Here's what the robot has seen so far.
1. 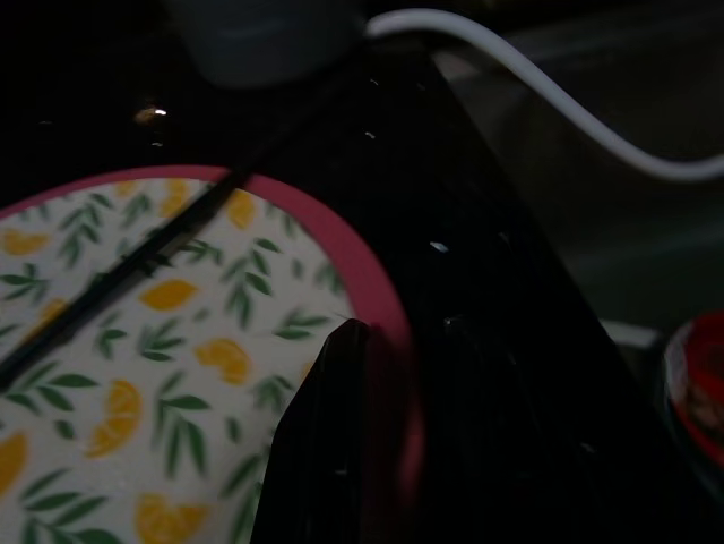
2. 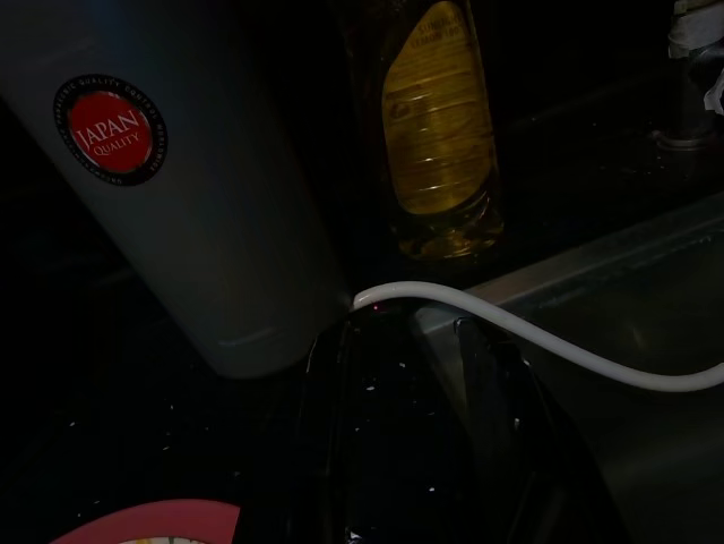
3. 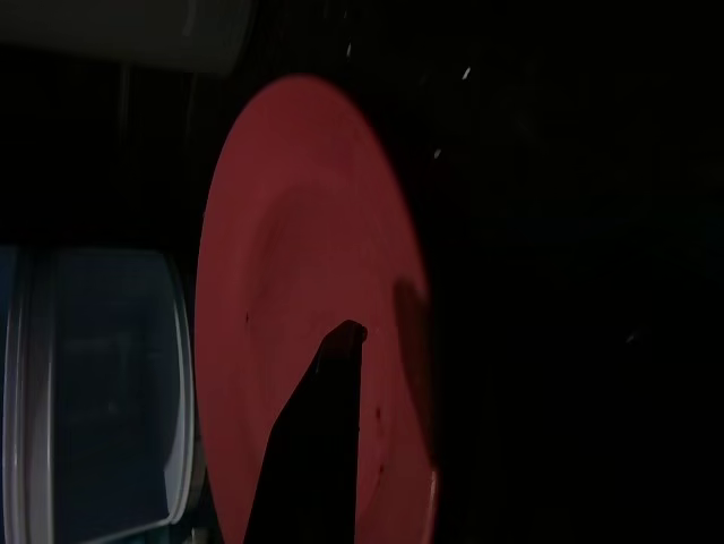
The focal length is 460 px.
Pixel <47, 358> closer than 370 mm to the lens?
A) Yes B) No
A
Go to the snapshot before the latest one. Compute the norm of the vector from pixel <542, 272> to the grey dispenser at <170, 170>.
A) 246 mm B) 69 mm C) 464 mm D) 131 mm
A
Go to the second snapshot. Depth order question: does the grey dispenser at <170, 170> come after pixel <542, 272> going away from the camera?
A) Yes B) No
B
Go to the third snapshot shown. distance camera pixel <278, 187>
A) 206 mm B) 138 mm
A
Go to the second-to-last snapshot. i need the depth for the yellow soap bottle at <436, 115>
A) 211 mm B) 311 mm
B
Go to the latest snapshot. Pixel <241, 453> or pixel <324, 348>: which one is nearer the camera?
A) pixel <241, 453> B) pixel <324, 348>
B
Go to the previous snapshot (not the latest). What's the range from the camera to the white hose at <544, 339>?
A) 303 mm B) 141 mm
A
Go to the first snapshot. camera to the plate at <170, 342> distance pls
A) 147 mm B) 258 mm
A
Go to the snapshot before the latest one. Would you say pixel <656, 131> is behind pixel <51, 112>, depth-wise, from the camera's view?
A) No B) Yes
B
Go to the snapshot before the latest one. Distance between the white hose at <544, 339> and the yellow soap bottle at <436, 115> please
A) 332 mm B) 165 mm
B
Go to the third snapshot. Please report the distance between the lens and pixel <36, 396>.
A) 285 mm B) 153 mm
A
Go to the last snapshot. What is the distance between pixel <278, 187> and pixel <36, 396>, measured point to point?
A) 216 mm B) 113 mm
A
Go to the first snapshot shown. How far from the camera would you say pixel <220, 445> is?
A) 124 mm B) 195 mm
A
